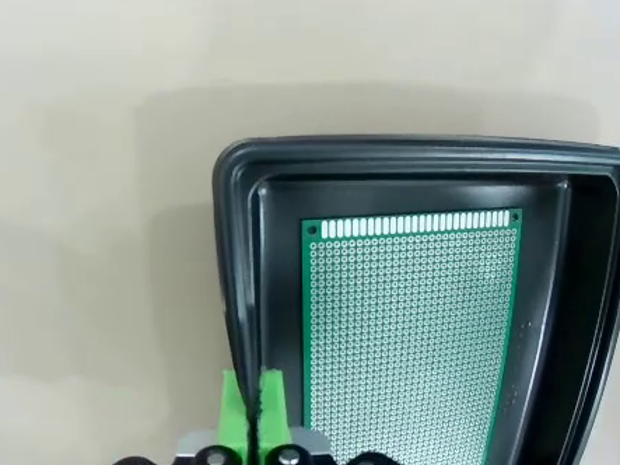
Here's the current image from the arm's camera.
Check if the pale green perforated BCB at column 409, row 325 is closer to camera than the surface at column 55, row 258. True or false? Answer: false
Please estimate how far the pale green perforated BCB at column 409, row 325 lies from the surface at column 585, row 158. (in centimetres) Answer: The distance of the pale green perforated BCB at column 409, row 325 from the surface at column 585, row 158 is about 8.3 centimetres.
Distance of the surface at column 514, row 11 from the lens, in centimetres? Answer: In camera coordinates, the surface at column 514, row 11 has a depth of 15.9 centimetres.
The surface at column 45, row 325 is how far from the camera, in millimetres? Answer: The surface at column 45, row 325 has a depth from the camera of 148 millimetres.
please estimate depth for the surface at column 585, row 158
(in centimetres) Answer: The surface at column 585, row 158 is at a depth of 13.7 centimetres.
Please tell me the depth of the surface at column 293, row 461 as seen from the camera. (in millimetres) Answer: Measured from the camera, the surface at column 293, row 461 is 103 millimetres away.
